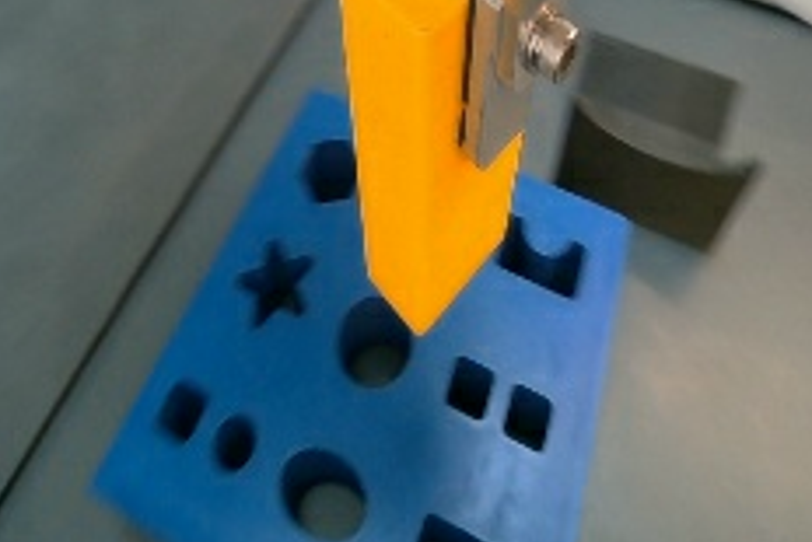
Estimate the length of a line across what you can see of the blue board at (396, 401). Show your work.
Real size: about 22.6 cm
Edges: (185, 315), (584, 478)
Size in pixels = sqrt((584 - 185)^2 + (478 - 315)^2) = 431 px
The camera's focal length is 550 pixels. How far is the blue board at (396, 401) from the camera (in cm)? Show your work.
Distance from the camera = focal length * real size / size in pixels = 550 * 22.6 / 431 = 28.8 cm
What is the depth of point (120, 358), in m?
0.352
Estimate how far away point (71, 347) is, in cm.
34.0
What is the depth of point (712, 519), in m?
0.312
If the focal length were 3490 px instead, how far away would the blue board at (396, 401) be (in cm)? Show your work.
Distance from the camera = focal length * real size / size in pixels = 3490 * 22.6 / 431 = 183.0 cm
